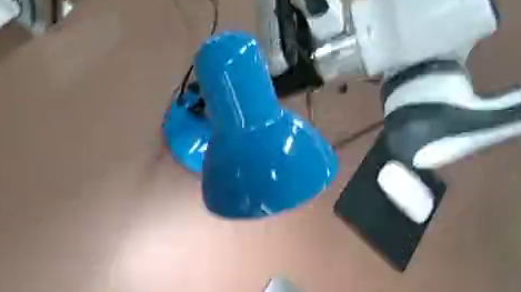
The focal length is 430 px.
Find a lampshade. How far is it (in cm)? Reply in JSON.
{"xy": [269, 162], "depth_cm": 30.1}
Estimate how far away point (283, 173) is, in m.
0.300
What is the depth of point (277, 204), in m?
0.303
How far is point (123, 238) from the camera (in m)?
0.566
